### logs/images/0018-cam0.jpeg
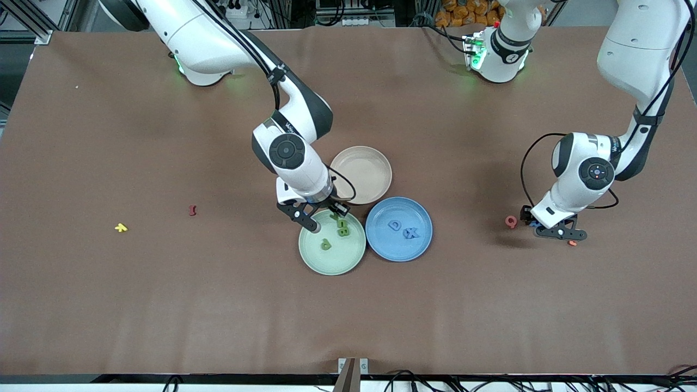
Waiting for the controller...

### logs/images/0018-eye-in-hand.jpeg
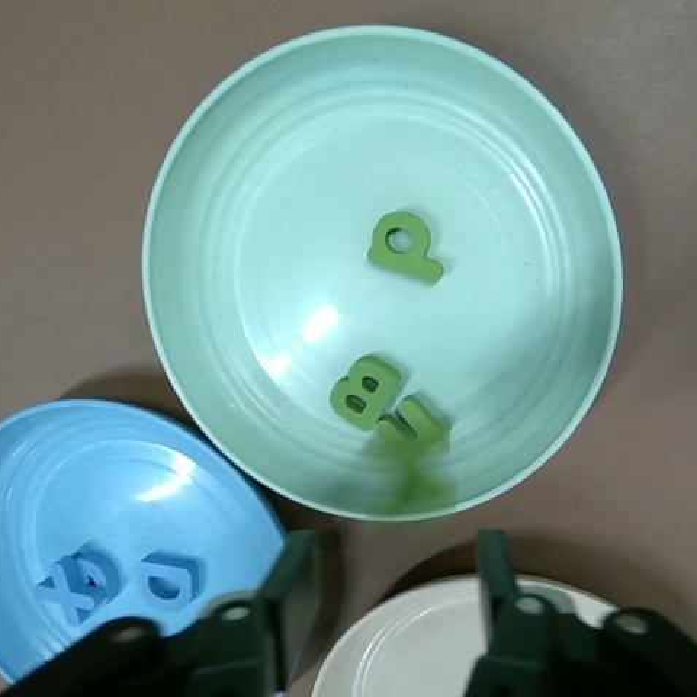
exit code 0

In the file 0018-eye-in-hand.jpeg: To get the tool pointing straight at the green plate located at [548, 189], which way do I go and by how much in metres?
Right by 0.056 m; up by 0.116 m
